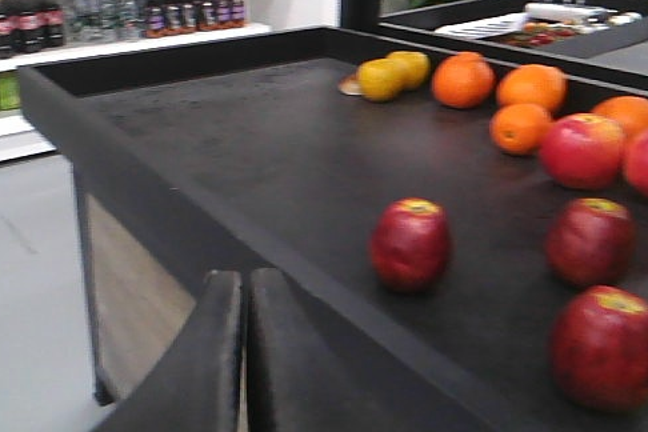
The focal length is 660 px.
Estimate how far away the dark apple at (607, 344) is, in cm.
43.6
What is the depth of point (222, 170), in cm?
90.0
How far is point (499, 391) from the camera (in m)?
0.484
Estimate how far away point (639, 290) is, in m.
0.599
